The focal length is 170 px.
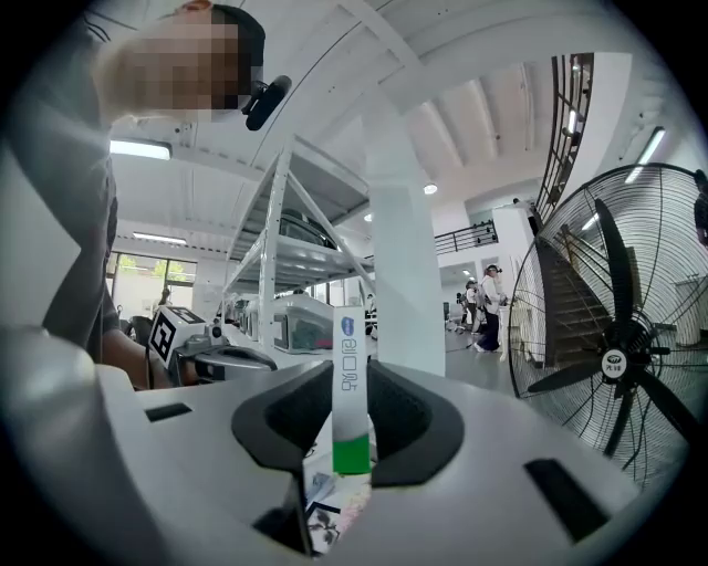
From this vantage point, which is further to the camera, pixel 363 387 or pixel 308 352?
pixel 308 352

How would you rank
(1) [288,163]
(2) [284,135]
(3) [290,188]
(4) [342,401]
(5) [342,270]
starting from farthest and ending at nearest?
(2) [284,135] → (5) [342,270] → (3) [290,188] → (1) [288,163] → (4) [342,401]

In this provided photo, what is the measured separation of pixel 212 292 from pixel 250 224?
4.150 m

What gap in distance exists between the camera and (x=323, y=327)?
2.241 feet

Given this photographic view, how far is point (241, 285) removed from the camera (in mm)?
1281

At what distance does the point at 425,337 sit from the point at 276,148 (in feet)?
7.162

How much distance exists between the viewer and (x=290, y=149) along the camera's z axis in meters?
0.531

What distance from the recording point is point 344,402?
0.299ft

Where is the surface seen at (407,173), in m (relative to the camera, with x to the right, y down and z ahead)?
(0.257, -0.506, 0.705)

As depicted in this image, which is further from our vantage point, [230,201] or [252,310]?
[230,201]

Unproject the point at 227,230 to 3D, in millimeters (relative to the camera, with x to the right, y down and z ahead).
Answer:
(-2636, -992, 2916)

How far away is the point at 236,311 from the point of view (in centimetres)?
142.5

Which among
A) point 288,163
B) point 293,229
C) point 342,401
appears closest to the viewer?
point 342,401

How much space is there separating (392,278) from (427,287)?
0.486ft

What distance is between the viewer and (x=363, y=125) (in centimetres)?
91.8

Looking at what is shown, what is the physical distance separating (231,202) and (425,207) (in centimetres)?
293.9

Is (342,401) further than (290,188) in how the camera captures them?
No

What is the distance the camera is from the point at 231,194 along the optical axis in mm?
2047

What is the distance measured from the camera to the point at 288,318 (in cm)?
62.8

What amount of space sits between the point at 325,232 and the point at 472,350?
3.369 meters

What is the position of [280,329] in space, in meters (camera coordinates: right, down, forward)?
(-0.317, 0.223, 0.666)

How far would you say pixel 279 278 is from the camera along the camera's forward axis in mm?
1162

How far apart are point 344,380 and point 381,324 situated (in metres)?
0.614
